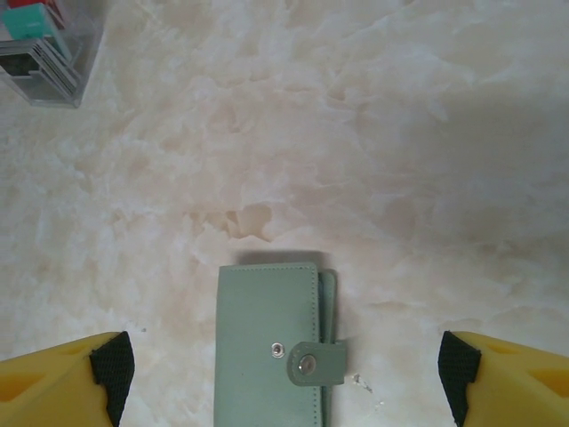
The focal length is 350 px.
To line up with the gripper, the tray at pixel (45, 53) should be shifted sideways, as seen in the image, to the right.
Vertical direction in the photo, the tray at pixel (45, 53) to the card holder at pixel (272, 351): down.
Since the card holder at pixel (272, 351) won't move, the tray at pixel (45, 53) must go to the right in the image to meet it.
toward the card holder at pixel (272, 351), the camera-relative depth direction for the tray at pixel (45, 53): closer
